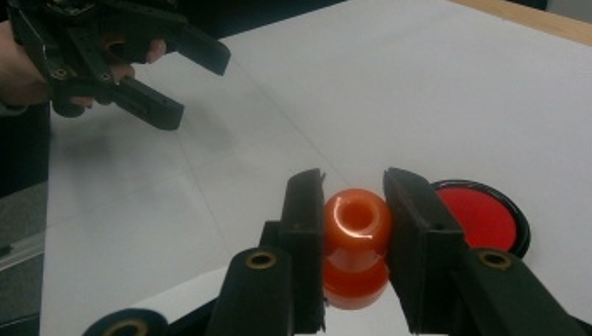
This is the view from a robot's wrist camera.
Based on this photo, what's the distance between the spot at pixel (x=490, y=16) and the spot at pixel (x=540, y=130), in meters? That's roughly 0.233 m.
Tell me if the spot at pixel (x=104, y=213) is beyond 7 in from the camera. yes
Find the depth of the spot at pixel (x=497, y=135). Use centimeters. 27.5 cm or so.
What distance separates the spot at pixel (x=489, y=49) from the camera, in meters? Roughly 0.379 m.
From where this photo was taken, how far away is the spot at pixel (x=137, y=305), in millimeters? It's roughly 211 mm from the lens.
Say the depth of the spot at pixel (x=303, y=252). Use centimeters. That's 7.2 cm.
